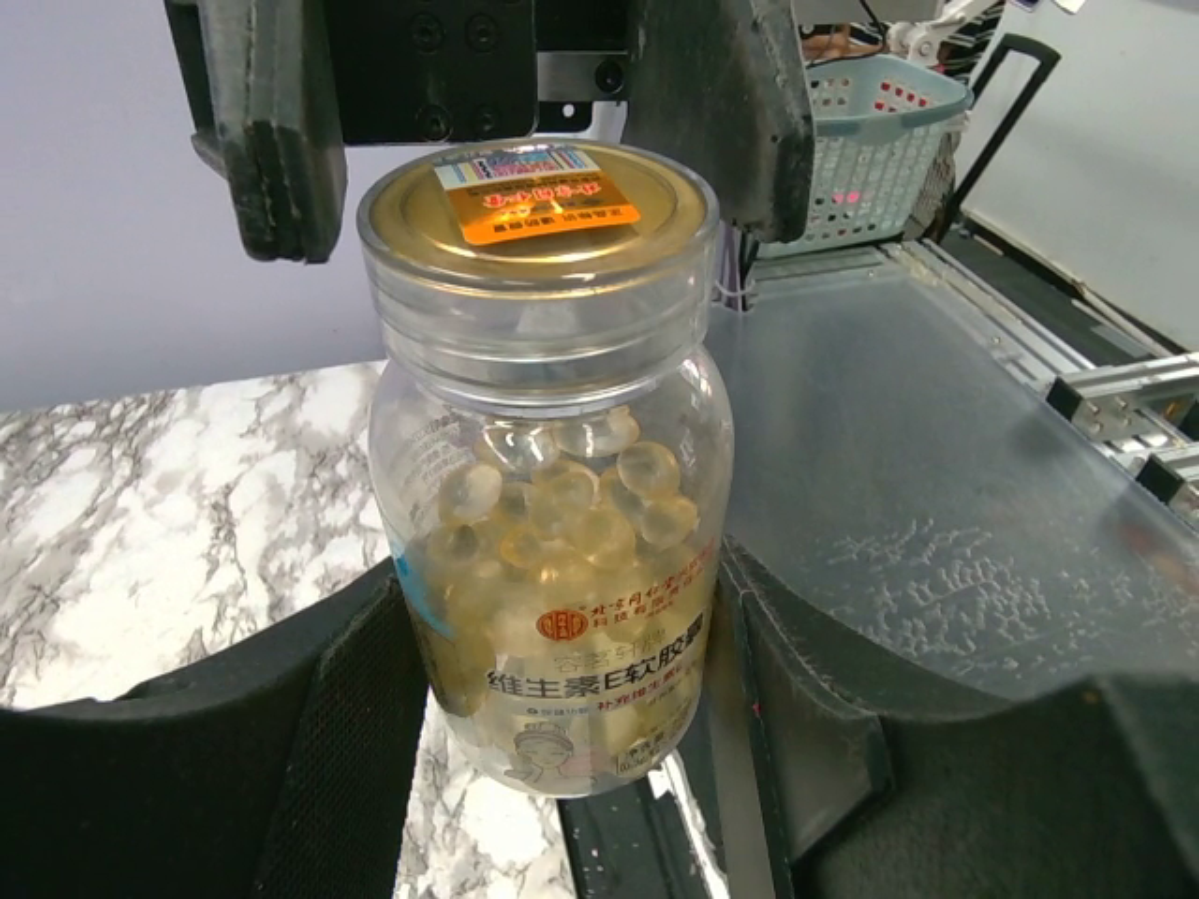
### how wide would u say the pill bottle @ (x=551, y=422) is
1.9 in.

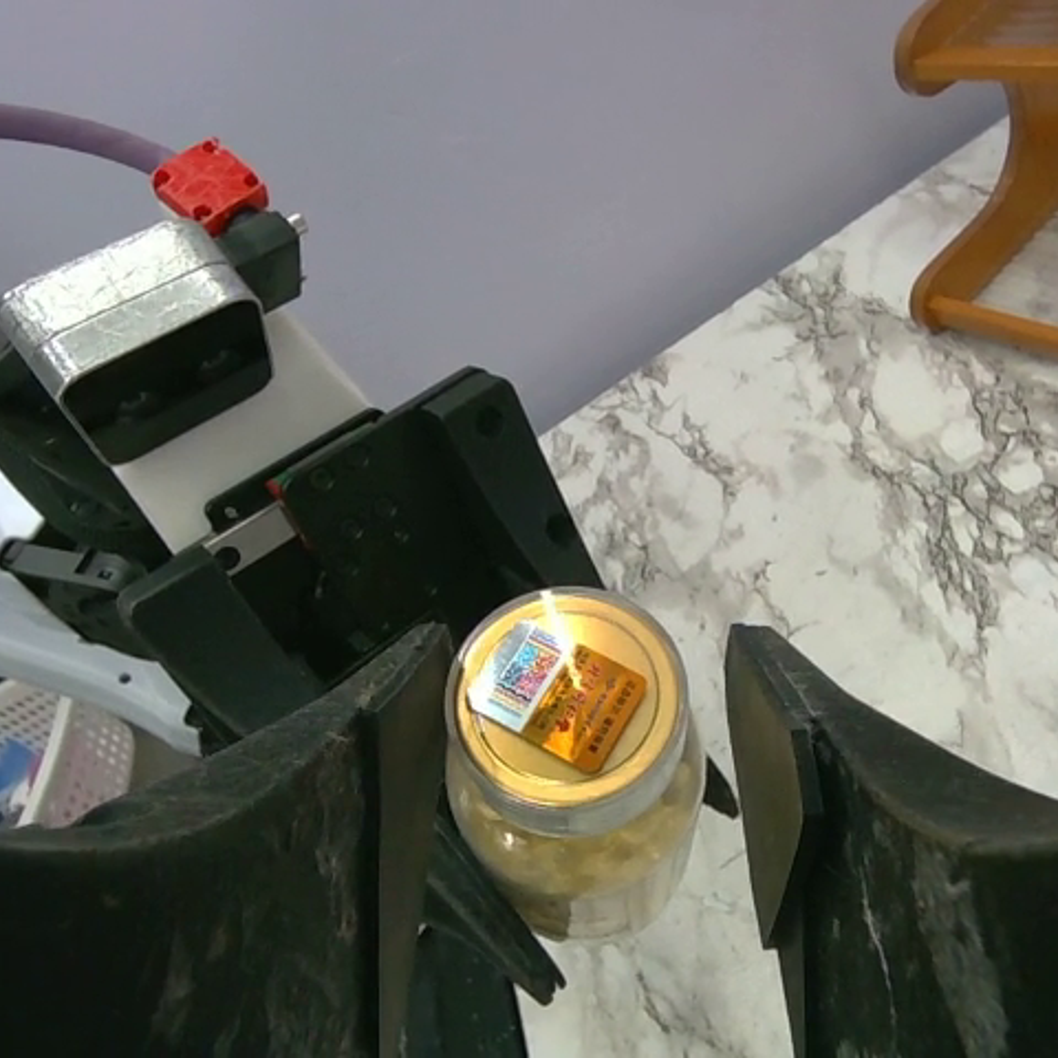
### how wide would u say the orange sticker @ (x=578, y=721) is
0.5 in.

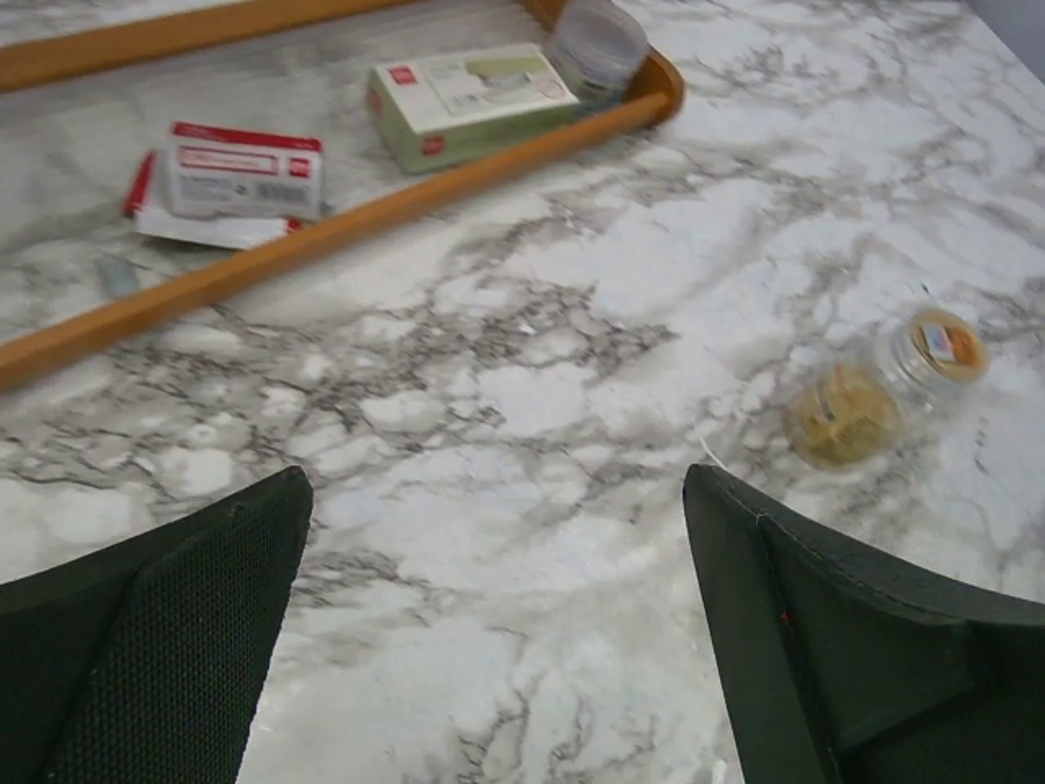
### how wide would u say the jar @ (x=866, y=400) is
1.9 in.

